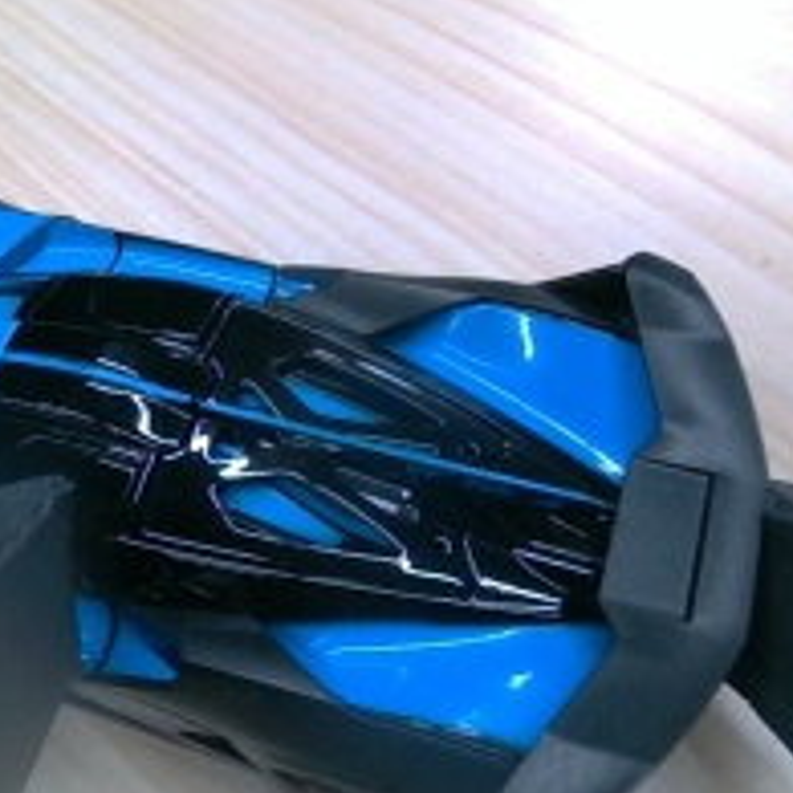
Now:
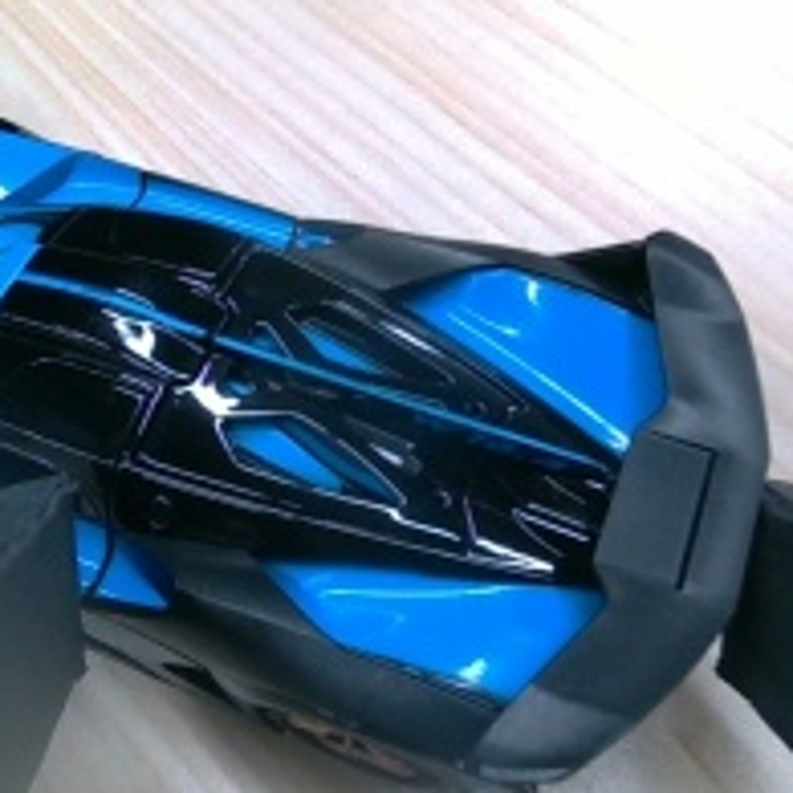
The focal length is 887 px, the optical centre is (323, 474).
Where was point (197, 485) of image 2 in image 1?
moved
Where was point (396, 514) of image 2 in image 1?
moved
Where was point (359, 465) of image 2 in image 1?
moved
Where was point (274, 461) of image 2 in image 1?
moved
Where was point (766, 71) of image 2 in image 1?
[594, 57]
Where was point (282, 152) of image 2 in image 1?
[137, 179]
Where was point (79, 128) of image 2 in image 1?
out of view
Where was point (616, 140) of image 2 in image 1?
[451, 136]
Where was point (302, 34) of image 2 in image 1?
[157, 65]
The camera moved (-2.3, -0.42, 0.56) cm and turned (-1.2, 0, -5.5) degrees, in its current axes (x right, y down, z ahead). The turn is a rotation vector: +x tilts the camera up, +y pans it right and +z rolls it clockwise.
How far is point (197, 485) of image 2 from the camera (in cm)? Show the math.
Match in image 1: it moved, so can't triangulate
Depth: about 10.2 cm
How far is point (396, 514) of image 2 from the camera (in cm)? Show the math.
Match in image 1: it moved, so can't triangulate
Depth: about 9.8 cm
